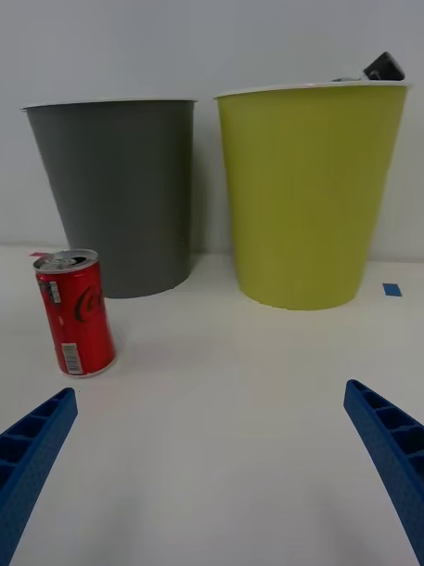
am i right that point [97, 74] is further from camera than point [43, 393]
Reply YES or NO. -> YES
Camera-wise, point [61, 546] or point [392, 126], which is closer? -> Point [61, 546], by the look of it.
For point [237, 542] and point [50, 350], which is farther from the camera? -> Point [50, 350], by depth.
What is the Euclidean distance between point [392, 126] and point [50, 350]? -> It comes to 40.3 cm.
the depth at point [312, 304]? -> Roughly 41.8 cm from the viewpoint.
